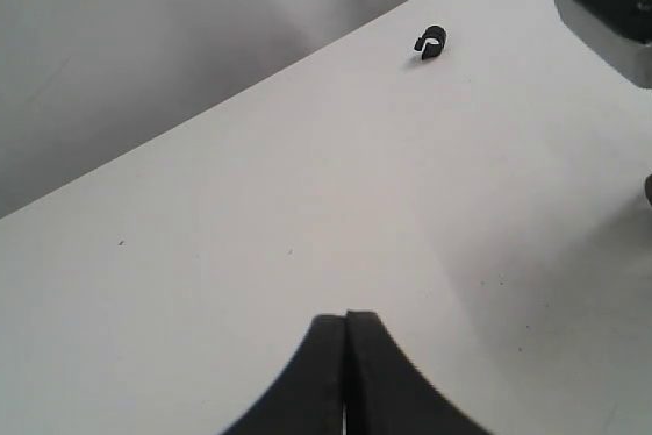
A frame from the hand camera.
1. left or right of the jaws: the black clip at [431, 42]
right
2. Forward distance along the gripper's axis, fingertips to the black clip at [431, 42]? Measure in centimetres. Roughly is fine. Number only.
44
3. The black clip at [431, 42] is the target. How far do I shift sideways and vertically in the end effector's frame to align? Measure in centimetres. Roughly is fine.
8 right and 4 up
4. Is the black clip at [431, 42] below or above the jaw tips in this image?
above
